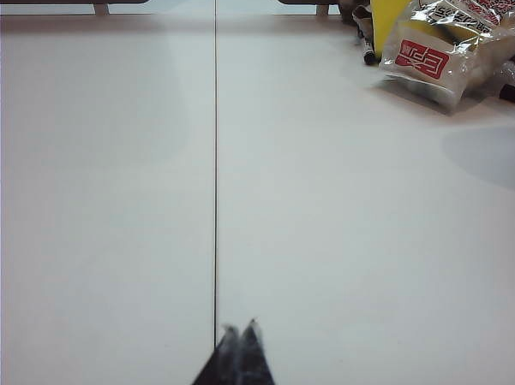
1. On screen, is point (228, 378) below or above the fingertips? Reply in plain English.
Point (228, 378) appears below the fingertips in the camera image.
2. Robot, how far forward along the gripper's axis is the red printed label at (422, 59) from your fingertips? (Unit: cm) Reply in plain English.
The forward offset of the red printed label at (422, 59) from the gripper's fingertips along the gripper's axis is 38.9 cm.
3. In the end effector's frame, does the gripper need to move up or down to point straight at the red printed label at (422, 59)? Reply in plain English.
To aim directly at the red printed label at (422, 59), the end effector must shift, in its own frame, down.
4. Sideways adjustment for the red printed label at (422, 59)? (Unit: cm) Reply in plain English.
Measured sideways from the fingers, the position of the red printed label at (422, 59) is 16.2 cm right.
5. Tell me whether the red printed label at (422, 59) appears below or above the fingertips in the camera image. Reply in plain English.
The red printed label at (422, 59) appears above the fingertips in the camera image.
